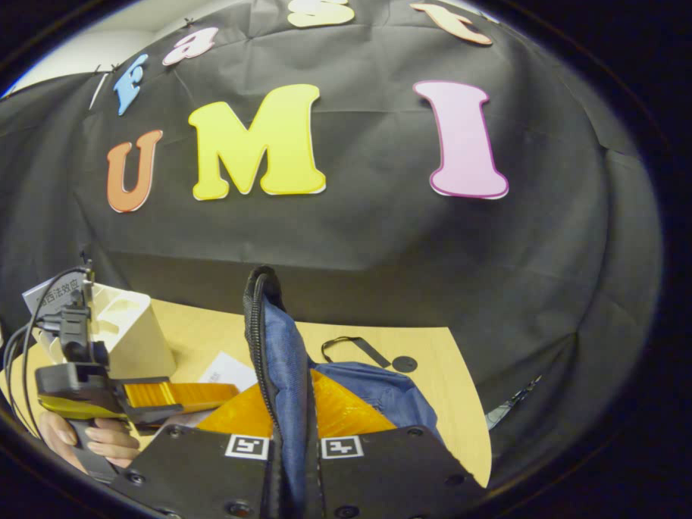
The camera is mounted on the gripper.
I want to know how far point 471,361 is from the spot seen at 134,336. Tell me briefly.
Around 79.4 centimeters, point to point.
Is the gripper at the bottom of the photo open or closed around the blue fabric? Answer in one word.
Closed
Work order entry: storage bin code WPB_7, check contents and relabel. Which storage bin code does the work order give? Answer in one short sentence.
The storage bin code is WPB_7.
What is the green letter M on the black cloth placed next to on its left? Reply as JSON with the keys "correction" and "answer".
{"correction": "The letter M is yellow, not green.", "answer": "An orange letter U"}
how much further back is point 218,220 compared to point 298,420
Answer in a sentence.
I'd say 45.5 centimeters.
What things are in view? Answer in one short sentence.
There are colourful letters on a black cloth, a light wooden table, a blue zipped fabric item in a gripper, a white box-like object, a small black disc and a hand holding a black device.
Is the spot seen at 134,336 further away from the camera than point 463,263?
No
